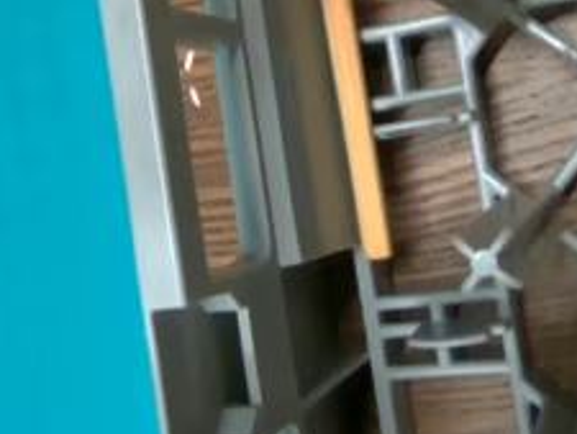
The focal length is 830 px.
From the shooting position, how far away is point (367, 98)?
0.216 m

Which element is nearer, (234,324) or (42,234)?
(234,324)

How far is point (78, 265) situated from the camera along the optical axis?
28.0 centimetres

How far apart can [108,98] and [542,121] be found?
0.137m

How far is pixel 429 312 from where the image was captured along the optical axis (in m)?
0.222

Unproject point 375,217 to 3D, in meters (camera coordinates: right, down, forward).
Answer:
(0.022, 0.000, 0.216)

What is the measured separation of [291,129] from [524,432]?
0.097 metres

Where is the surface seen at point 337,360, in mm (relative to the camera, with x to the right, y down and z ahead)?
(12, 35, 210)

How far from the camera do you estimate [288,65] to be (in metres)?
0.194

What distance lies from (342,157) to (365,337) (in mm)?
48

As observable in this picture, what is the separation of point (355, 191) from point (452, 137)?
31mm

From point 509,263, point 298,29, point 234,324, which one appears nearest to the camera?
point 509,263

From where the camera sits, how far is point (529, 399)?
0.210m

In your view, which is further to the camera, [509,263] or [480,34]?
[480,34]

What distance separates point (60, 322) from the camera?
0.285m

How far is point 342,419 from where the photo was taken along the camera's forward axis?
0.213m

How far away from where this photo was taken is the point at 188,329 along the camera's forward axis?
0.161 m

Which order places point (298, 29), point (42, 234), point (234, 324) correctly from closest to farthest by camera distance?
point (234, 324) < point (298, 29) < point (42, 234)

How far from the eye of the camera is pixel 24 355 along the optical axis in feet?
0.958

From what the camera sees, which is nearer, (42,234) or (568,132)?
(568,132)

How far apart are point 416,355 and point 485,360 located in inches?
0.74

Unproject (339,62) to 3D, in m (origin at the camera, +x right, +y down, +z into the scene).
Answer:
(0.013, -0.040, 0.211)
